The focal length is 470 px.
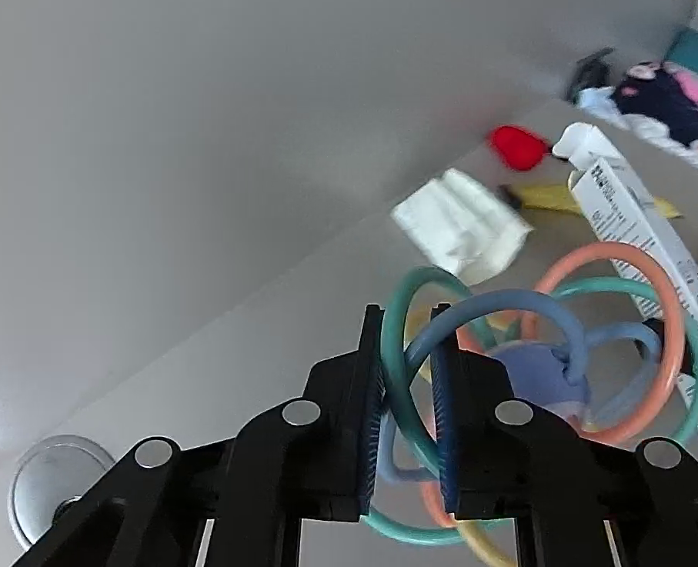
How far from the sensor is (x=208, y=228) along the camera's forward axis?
21.7cm

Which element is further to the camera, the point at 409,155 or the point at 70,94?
the point at 409,155

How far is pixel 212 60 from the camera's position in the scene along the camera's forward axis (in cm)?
16.6

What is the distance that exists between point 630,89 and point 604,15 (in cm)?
14.6

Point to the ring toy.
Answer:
(562, 341)

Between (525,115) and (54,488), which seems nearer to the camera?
(54,488)

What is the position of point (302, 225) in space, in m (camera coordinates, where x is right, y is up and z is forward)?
(-0.027, 0.033, 0.274)

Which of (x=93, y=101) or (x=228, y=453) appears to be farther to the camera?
(x=93, y=101)

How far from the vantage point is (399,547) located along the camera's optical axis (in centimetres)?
18.1

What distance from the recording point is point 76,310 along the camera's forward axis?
0.581 ft

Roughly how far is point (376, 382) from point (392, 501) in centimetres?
12.6

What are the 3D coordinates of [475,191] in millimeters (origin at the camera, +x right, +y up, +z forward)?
(85, 62, 308)

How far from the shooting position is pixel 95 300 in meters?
0.184

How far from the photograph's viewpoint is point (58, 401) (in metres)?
0.189

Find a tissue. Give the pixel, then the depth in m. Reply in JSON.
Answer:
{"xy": [462, 226], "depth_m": 0.291}

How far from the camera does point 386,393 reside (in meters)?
0.104

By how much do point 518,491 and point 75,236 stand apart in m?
0.168

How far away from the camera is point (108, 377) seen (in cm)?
21.0

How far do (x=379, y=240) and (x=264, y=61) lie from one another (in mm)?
152
